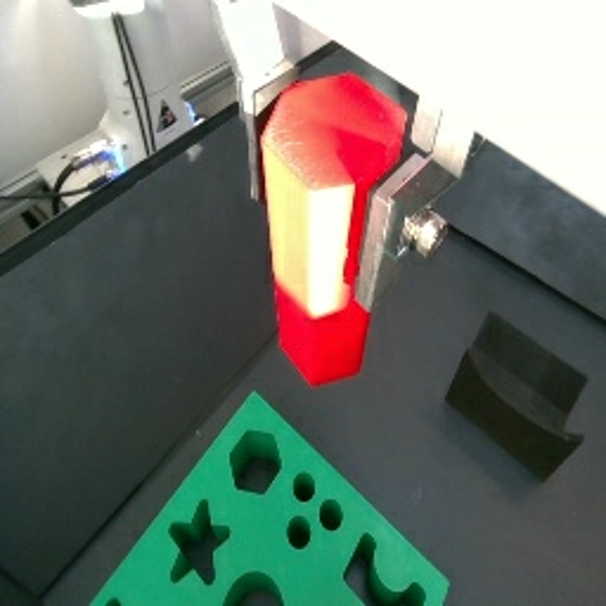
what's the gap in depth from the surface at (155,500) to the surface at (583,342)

Approximately 10 centimeters.

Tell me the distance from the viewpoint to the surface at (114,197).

Approximately 40 centimeters.

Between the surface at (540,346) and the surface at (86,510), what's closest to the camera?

the surface at (86,510)

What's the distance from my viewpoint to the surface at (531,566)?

36 centimeters, roughly.

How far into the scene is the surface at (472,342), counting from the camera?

I'd say 50 centimeters.

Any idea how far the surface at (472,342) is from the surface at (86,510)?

Straight line: 48 centimeters.

